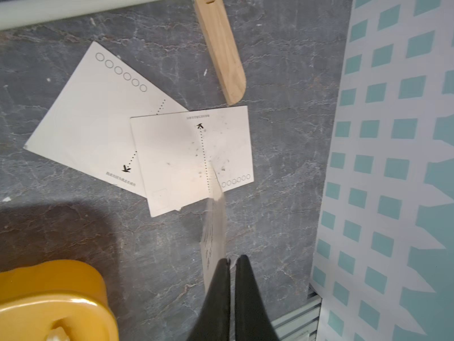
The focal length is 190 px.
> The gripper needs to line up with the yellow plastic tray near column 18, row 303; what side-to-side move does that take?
13.1 cm to the left
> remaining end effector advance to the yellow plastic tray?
0.6 cm
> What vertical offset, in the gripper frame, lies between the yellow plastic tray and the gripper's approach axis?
3.6 cm down
